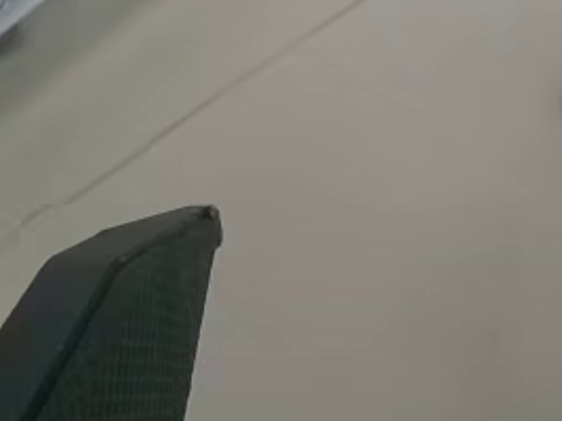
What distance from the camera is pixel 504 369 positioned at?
160 mm

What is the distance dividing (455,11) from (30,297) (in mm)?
206

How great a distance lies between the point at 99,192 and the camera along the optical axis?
26.4cm

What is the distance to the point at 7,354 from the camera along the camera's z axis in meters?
0.070

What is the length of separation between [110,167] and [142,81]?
4.3 cm

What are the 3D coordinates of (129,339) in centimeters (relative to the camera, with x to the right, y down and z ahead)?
(-1.3, 1.1, 7.8)

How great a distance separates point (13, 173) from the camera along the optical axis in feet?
0.954

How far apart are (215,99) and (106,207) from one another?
0.049 m

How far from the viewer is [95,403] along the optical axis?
0.071 metres

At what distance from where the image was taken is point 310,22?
284 millimetres

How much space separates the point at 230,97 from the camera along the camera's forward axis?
27.1 cm

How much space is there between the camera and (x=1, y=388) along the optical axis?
0.218 ft

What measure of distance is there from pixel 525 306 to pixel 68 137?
17.9cm

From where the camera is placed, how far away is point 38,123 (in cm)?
30.7

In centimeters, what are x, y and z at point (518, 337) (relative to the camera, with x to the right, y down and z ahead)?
(4.8, 2.6, 16.3)

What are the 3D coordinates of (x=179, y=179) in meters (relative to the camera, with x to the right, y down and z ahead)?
(-0.029, -0.009, 0.252)

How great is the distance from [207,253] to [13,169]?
208 mm
